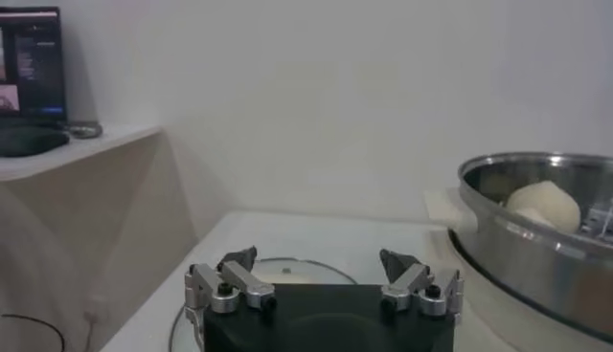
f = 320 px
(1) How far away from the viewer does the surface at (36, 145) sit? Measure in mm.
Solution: 520 mm.
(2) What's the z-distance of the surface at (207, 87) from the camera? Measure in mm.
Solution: 703 mm.
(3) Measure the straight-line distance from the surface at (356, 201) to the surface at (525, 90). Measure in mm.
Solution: 393 mm.
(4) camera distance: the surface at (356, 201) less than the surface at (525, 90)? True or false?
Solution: False.
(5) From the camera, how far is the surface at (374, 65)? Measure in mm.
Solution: 624 mm.
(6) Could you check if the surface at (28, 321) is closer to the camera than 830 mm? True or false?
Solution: False.
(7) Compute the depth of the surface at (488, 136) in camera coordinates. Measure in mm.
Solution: 627 mm.
